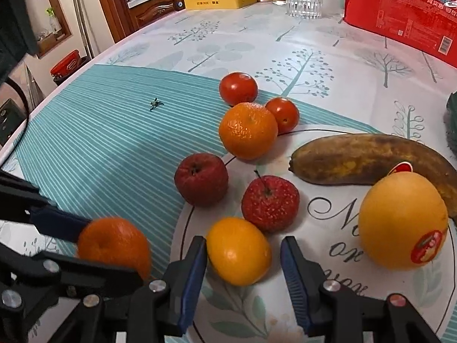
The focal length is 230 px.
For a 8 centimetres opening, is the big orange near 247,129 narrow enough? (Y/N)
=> Y
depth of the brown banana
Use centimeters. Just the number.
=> 12.9
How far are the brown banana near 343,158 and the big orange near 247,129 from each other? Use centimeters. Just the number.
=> 6.3
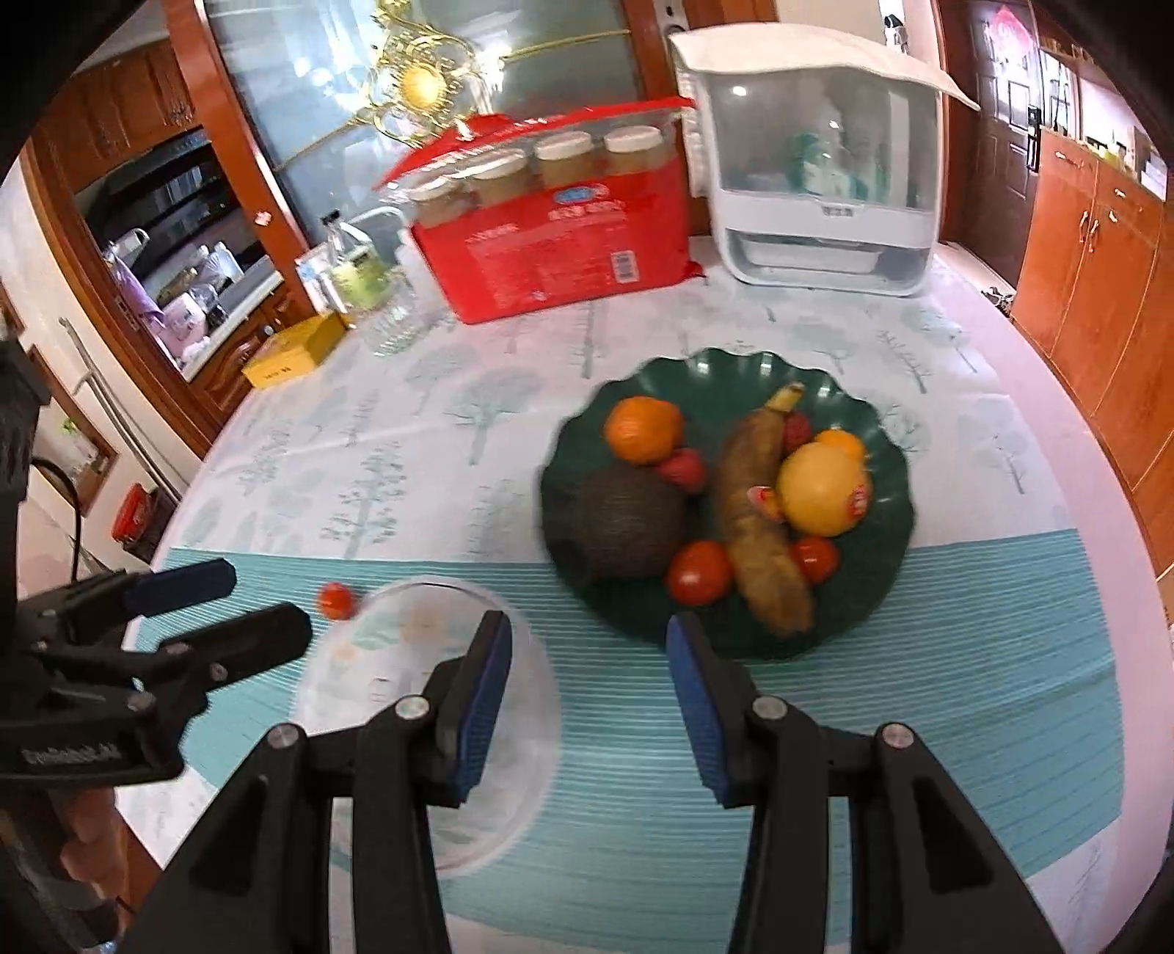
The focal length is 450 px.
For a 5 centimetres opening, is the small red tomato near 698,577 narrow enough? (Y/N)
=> Y
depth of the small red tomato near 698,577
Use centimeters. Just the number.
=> 22.5
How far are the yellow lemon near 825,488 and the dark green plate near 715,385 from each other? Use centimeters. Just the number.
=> 14.0
